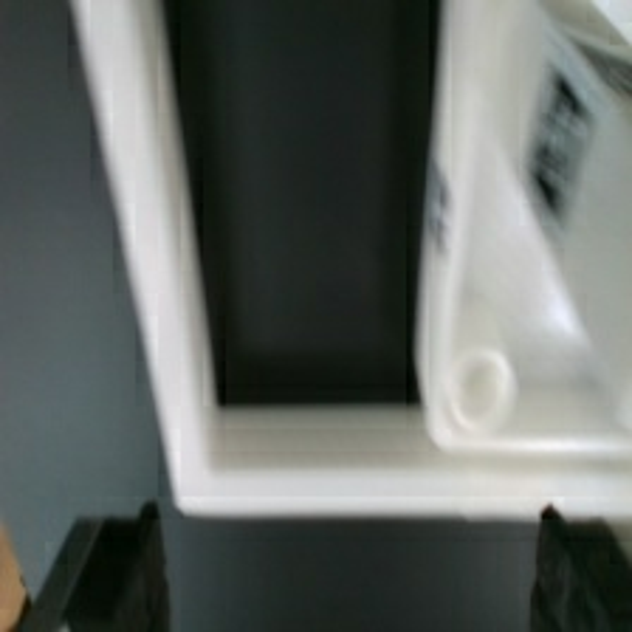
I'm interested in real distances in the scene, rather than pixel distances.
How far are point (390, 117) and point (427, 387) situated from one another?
3.43 inches

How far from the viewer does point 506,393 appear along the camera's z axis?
0.802 ft

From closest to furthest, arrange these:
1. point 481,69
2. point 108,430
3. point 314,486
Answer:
1. point 481,69
2. point 314,486
3. point 108,430

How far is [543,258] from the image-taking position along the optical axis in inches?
9.59

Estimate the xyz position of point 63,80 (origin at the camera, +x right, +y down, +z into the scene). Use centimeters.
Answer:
(-12.2, -6.2, 21.3)

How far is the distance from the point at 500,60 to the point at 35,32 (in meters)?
0.210

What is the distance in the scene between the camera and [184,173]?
0.225m

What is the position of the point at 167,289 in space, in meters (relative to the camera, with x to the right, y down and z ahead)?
(-0.077, -0.006, 0.224)

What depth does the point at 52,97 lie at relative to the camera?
0.215m

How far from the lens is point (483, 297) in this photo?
0.832 ft

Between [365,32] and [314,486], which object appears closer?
[365,32]

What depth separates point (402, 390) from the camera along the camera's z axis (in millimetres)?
281

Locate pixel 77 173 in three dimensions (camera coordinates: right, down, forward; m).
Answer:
(-0.125, -0.040, 0.229)

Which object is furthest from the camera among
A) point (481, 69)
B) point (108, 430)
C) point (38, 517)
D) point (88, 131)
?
point (38, 517)

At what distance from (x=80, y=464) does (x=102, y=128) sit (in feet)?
0.488

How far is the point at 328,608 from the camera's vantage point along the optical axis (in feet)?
1.193

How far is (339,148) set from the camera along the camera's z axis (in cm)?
22.4

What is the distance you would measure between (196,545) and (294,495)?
0.364 feet

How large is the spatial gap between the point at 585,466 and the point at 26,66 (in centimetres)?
32.0

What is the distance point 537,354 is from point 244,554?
0.725 ft

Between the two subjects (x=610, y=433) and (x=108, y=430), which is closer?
(x=610, y=433)

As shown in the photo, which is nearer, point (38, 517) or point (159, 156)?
point (159, 156)

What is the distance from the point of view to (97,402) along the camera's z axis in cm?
28.4
